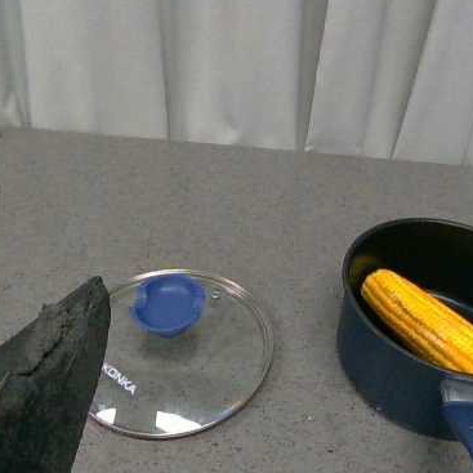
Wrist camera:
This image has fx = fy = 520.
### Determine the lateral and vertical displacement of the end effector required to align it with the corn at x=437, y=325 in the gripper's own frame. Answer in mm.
right: 113 mm, down: 204 mm

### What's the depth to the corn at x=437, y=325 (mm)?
384 mm

